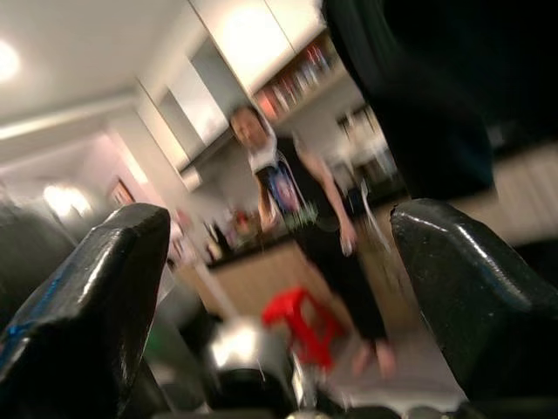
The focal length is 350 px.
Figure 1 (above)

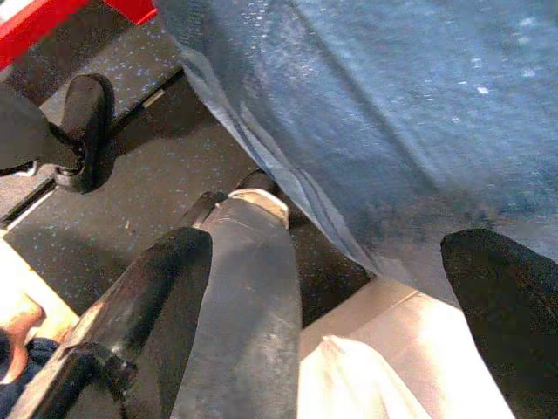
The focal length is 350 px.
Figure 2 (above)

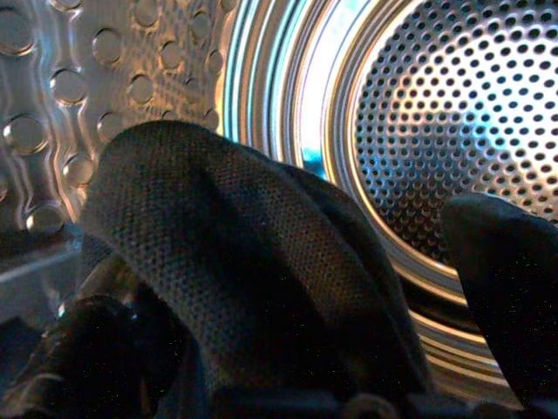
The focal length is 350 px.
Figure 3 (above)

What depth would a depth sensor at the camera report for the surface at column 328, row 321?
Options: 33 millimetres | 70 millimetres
70 millimetres
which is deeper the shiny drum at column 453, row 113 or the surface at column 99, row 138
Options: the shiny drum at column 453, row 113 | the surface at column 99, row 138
the shiny drum at column 453, row 113
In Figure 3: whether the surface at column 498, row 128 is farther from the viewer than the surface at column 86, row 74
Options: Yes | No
Yes
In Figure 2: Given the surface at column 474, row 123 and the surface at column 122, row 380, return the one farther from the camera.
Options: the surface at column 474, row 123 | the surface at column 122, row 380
the surface at column 474, row 123
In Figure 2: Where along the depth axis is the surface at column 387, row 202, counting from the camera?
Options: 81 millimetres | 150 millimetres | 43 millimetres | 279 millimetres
150 millimetres
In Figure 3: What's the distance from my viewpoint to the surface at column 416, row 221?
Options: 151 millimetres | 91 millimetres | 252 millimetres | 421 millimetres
421 millimetres
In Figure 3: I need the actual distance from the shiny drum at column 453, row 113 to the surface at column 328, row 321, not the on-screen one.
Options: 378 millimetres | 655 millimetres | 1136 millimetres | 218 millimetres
378 millimetres
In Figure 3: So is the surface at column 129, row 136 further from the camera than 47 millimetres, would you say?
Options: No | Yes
Yes
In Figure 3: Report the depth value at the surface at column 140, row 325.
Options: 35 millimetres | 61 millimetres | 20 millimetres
61 millimetres
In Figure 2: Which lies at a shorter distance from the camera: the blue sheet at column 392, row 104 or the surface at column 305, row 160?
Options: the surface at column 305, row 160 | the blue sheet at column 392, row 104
the blue sheet at column 392, row 104
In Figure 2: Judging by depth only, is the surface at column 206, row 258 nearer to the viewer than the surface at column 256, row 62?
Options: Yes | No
Yes
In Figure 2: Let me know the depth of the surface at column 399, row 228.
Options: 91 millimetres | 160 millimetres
160 millimetres
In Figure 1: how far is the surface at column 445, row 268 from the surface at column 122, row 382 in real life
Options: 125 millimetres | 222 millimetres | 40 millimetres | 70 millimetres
70 millimetres
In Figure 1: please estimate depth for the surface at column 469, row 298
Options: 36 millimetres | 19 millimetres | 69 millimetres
69 millimetres
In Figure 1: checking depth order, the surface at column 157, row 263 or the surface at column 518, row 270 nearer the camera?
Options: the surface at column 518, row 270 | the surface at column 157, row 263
the surface at column 518, row 270
